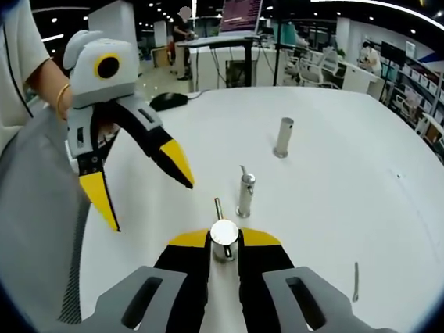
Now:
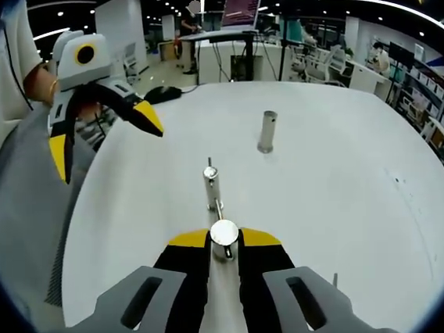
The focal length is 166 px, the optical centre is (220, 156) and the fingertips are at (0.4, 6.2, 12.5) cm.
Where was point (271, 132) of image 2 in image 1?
[288, 138]
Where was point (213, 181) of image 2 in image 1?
[250, 188]
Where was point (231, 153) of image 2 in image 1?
[249, 158]
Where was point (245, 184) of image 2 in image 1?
[267, 188]
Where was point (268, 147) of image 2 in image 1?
[283, 152]
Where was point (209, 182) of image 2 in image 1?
[246, 189]
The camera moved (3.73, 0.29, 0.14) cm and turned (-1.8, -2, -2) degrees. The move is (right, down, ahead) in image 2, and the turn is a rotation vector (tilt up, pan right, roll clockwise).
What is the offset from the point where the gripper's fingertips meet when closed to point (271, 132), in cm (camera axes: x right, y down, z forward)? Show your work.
In image 1: (288, 138)
Lens distortion: too large to triangulate
Estimated depth ≈ 23.1 cm
Right of the camera ≈ 7.4 cm
Down from the camera ≈ -3.5 cm
Offset = (right, down, depth) - fingertips = (7.4, -3.5, 23.1) - (0.4, 6.2, 12.5) = (7.0, -9.7, 10.6) cm
Would the fingertips close on that exact spot? no
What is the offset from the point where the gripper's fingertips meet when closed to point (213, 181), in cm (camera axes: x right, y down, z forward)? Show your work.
In image 1: (250, 188)
Lens distortion: small
Corrected for the turn = (250, 188) rotated by (1.8, 2, 2) degrees = (255, 184)
Parallax in x = 255 - 213 = 42 px
Pixels from centre = 255 - 220 = 35 px
Depth = (focal length · move right - pixels from centre · move ahead) / parallax = (166 · 3.73 - 35 · 0.14) / 42 = (619.18 - 4.9) / 42 = 614.28 / 42 = 14.6 cm
Right of the camera = (x - centre x) · depth / focal length = (213 - 220) · 14.6 / 166 = -0.6 cm
Down from the camera = (y - centre y) · depth / focal length = (181 - 156) · 14.6 / 166 = 2.2 cm
Offset = (right, down, depth) - fingertips = (-0.6, 2.2, 14.6) - (0.4, 6.2, 12.5) = (-1.0, -4.0, 2.1) cm
Would the fingertips close on that exact spot? no
